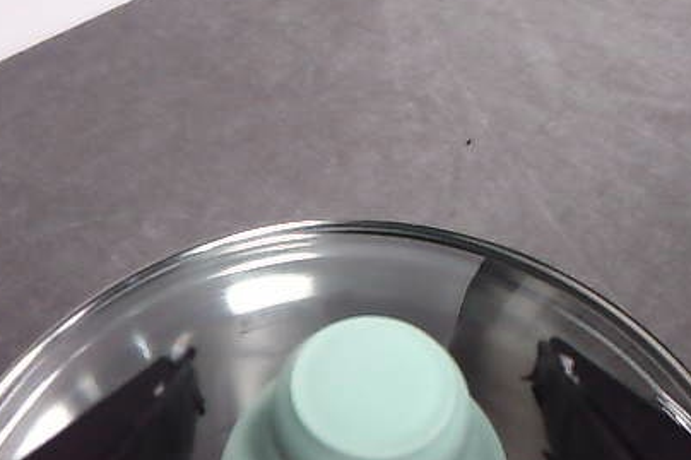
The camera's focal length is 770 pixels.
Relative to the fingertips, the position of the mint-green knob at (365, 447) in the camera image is lower.
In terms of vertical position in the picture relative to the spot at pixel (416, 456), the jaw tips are further up.
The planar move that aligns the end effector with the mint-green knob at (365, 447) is 2 mm left and 5 mm down.
